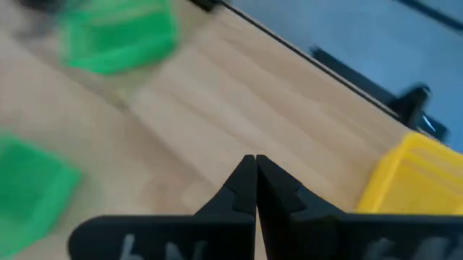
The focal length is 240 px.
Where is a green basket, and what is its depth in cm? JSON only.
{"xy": [121, 32], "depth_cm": 38.6}
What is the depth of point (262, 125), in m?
0.288
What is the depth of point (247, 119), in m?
0.289
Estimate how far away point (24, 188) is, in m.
0.320
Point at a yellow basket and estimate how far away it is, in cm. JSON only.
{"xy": [415, 185], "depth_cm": 26.5}
